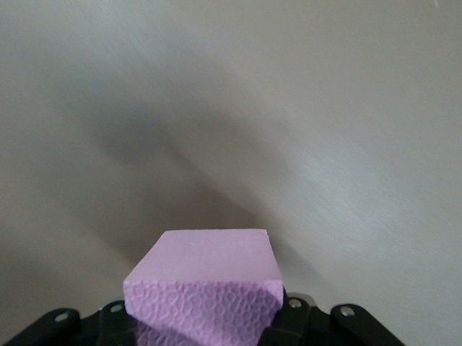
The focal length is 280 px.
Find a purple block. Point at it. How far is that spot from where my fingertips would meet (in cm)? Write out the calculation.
Where the fingertips would meet: at (214, 275), depth ≈ 16.4 cm
Purple block: at (206, 287), depth ≈ 10.4 cm
Ahead = object depth - fingertip depth = 10.4 - 16.4 = -6.0 cm
Right of the fingertips ≈ 0.1 cm
Down from the fingertips ≈ -1.7 cm
Distance = √(ahead² + right² + down²) = √((-6.0)² + 0.1² + (-1.7)²) = 6.2 cm
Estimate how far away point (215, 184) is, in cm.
18.2
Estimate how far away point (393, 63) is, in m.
0.167
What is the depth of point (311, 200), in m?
0.178
